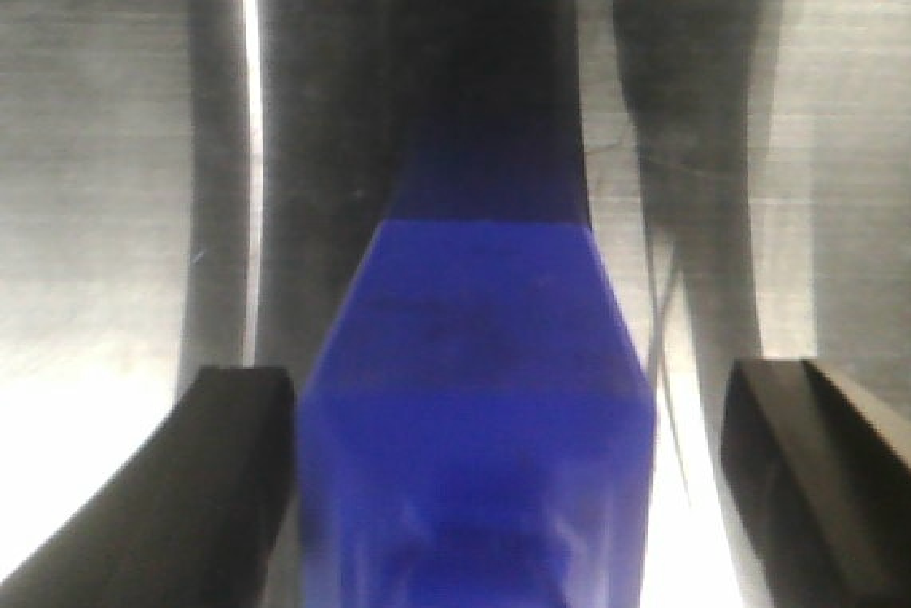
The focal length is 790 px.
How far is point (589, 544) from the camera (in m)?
0.095
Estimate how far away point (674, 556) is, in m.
0.188
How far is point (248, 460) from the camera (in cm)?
8.6
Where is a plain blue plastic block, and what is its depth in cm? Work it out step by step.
Pixel: (476, 420)
Edges: (299, 415), (653, 415)
Size in pixels = 653 - 299 = 354 px
Real size ≈ 4.4 cm
Depth = focal length × real size / size in pixels = 790 × 4.4 / 354 = 9.8 cm
